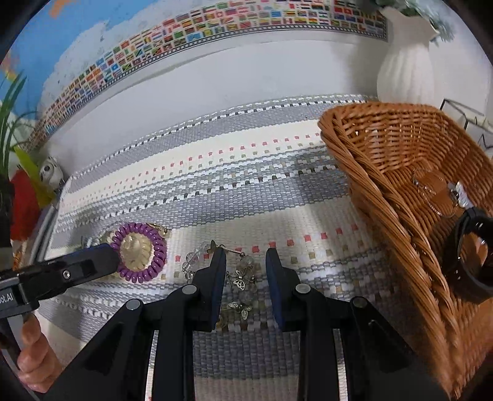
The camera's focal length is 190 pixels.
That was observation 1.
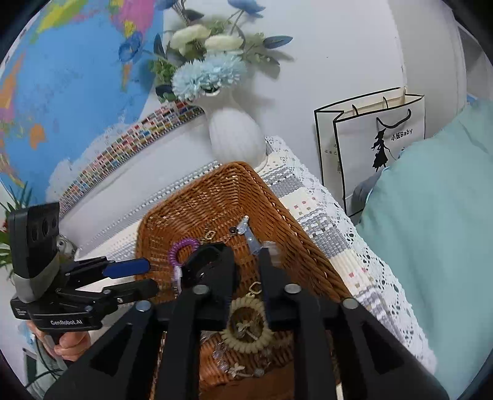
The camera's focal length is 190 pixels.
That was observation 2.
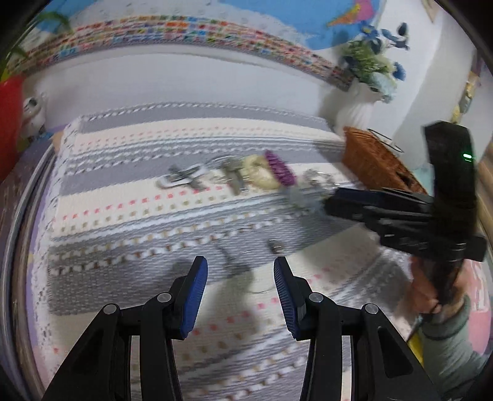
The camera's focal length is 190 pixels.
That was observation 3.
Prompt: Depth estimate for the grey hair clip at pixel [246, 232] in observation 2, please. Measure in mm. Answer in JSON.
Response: {"value_mm": 232}

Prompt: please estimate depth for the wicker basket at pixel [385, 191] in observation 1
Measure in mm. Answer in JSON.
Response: {"value_mm": 67}

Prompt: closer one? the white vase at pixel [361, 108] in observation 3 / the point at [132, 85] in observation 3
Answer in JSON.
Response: {"value": "point at [132, 85] in observation 3"}

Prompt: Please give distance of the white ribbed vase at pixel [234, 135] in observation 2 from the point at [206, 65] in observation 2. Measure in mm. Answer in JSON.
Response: {"value_mm": 122}

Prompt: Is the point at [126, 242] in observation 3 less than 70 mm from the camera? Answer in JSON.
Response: {"value": false}

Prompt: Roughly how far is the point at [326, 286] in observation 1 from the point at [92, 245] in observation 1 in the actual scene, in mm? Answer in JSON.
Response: {"value_mm": 253}

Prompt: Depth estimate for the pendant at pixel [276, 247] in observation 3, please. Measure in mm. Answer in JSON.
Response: {"value_mm": 170}

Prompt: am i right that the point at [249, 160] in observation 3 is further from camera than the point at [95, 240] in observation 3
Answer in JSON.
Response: {"value": true}

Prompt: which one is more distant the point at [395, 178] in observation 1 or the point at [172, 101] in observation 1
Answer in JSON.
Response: {"value": "point at [172, 101] in observation 1"}

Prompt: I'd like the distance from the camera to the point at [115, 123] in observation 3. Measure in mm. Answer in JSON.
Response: {"value_mm": 220}

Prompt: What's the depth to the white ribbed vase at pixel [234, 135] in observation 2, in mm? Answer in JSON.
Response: {"value_mm": 288}

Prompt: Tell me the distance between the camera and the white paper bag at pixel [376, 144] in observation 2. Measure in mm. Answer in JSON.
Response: {"value_mm": 348}

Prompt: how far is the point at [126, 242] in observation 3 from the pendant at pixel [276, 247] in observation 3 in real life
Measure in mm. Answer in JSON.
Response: {"value_mm": 132}

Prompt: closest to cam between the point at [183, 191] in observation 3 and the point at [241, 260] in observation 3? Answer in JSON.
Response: {"value": "point at [241, 260] in observation 3"}

